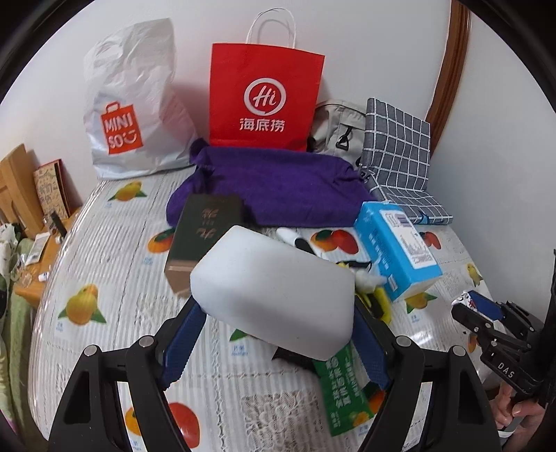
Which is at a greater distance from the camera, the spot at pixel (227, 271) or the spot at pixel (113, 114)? That's the spot at pixel (113, 114).
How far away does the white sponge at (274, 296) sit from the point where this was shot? 86 mm.
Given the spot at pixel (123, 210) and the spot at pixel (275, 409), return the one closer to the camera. The spot at pixel (275, 409) is the nearer one.
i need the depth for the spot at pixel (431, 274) Maybe 240 mm.
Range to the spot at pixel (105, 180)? Roughly 360 mm from the viewpoint.
